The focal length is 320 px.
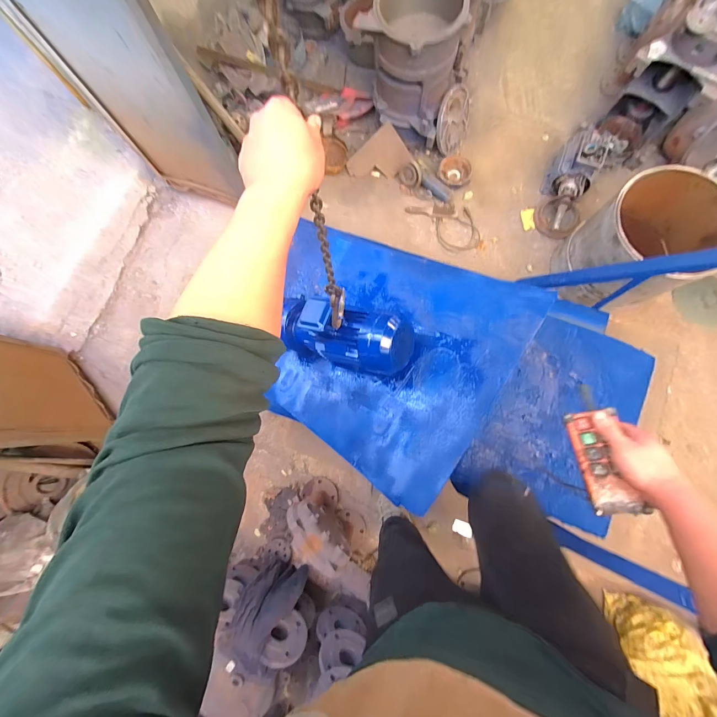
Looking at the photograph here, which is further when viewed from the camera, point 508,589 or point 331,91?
point 331,91

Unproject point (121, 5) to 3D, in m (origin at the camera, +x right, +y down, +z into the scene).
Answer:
(-0.632, -0.942, 0.857)

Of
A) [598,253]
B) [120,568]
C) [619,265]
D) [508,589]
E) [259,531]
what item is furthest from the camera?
[259,531]

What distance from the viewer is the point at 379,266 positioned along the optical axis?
1.251m

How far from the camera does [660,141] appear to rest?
145.8 centimetres

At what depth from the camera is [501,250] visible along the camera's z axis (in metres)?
1.533

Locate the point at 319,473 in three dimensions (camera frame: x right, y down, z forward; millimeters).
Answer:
(-171, 498, 1393)

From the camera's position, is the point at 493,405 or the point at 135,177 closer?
the point at 493,405

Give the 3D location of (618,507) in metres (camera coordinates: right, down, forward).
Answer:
(0.391, 0.224, 0.484)

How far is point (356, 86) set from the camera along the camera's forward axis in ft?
5.709

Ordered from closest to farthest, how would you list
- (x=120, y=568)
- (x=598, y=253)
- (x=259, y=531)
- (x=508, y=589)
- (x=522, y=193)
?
(x=120, y=568), (x=508, y=589), (x=598, y=253), (x=259, y=531), (x=522, y=193)

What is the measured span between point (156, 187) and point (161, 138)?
1.187ft

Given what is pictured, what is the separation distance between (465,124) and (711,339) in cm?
146.0

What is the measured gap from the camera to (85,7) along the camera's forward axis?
2.989 feet

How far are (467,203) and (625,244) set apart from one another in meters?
0.717

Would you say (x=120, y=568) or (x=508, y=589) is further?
(x=508, y=589)

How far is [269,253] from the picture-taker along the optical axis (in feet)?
0.982

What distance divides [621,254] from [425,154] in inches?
40.47

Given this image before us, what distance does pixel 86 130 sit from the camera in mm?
1814

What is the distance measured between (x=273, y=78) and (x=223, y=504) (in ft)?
6.346

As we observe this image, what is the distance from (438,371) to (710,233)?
3.718 ft

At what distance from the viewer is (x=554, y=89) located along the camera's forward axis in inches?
68.14

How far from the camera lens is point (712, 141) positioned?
139.7cm
